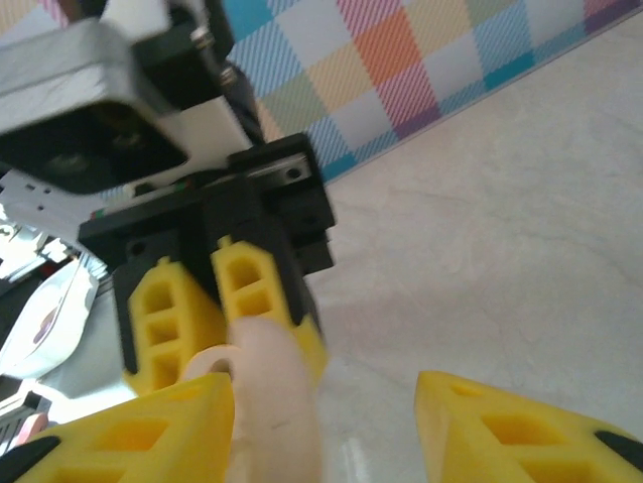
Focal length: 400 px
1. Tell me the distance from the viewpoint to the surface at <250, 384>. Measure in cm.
10.9 centimeters
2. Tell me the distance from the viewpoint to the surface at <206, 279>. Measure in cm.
15.1 centimeters
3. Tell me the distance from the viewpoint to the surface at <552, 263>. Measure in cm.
40.0 centimeters
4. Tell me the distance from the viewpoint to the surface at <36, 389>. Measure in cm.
72.5 centimeters
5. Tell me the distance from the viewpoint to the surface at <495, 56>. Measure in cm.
67.1 centimeters
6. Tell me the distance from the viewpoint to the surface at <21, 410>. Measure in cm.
67.7 centimeters
